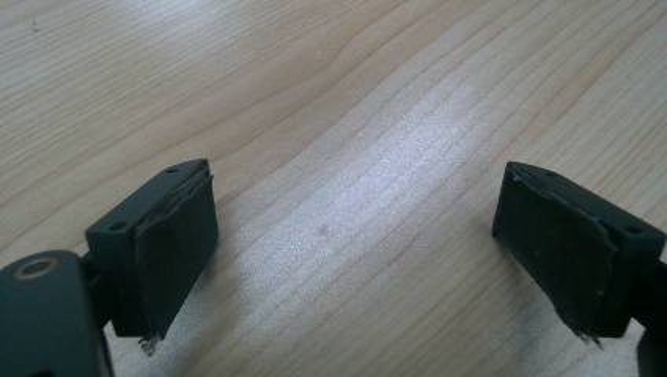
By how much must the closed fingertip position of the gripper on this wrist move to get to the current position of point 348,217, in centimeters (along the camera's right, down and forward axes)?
(0.0, 1.4, -0.2)

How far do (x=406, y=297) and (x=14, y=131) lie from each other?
139mm

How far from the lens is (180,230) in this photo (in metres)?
0.075

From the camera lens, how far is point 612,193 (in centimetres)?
11.1

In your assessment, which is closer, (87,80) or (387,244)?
(387,244)

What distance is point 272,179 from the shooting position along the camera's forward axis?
0.360 ft

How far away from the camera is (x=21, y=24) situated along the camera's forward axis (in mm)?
134

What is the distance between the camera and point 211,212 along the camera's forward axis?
0.291ft

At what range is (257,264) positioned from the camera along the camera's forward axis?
99 millimetres

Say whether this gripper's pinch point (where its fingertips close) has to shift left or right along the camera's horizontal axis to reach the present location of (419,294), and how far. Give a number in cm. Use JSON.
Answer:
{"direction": "right", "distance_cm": 2.0}

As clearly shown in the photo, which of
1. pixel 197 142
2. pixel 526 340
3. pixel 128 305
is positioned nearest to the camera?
pixel 128 305

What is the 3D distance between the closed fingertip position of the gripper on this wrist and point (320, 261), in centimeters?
2.8

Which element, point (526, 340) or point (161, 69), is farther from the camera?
point (161, 69)

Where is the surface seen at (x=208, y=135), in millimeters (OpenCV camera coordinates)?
(-42, -18, 115)

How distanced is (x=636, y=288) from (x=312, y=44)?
0.121m

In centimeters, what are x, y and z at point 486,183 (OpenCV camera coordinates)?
(5.0, -0.2, 11.2)

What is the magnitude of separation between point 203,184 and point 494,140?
0.095 metres

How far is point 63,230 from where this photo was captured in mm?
102

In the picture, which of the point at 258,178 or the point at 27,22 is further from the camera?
the point at 27,22

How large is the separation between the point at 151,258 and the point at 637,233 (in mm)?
91

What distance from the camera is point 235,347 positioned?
0.298ft

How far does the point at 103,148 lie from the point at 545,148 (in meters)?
0.150

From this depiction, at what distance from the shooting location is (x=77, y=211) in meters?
0.104

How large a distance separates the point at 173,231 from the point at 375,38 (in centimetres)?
10.6

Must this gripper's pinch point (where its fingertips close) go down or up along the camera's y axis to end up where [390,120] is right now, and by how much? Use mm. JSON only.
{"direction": "up", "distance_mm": 19}

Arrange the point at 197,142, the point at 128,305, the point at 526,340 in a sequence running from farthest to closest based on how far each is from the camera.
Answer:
the point at 197,142, the point at 526,340, the point at 128,305

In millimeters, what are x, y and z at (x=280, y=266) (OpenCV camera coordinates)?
(-15, 23, 99)
